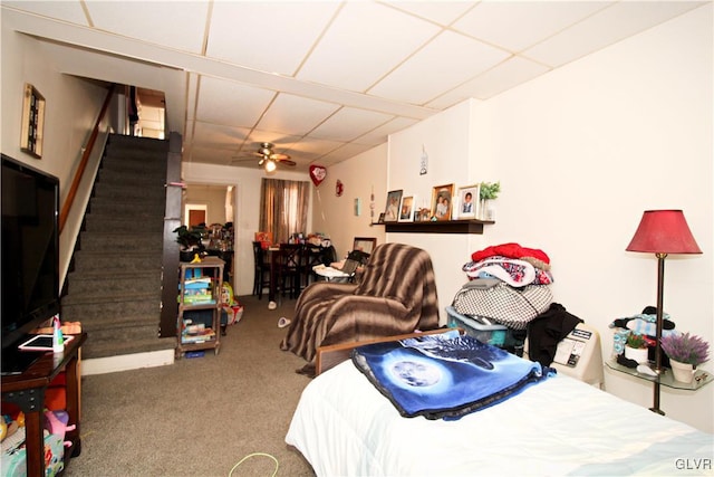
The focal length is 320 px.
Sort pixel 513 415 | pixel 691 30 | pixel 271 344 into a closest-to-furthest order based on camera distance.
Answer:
1. pixel 513 415
2. pixel 691 30
3. pixel 271 344

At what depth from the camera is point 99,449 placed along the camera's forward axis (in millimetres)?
1738

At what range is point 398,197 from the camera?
3588 mm

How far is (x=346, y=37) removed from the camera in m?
1.89

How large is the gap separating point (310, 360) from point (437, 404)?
196 cm

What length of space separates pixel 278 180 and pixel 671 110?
5.27 m

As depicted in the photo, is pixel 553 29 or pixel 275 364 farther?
pixel 275 364

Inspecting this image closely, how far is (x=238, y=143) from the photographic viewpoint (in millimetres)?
4219

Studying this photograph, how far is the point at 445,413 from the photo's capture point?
1086 mm

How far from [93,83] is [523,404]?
4.91 metres

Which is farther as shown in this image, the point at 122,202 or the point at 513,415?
the point at 122,202

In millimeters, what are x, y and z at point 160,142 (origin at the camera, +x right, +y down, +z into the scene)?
(-2841, -1384, 4594)

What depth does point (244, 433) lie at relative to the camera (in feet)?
6.20

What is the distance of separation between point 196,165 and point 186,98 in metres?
2.84

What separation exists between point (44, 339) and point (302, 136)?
3.06 m

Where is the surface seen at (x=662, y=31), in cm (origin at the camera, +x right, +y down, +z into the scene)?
(164, -111, 171)

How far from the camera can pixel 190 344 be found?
2971 millimetres

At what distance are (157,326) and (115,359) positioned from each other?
378 mm

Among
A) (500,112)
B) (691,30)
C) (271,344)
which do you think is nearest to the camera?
(691,30)

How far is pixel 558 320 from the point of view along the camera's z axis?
6.48 ft

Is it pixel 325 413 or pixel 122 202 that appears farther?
pixel 122 202

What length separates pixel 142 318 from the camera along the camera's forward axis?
293 cm

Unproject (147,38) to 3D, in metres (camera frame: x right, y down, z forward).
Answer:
(-1.28, -1.22, 1.95)
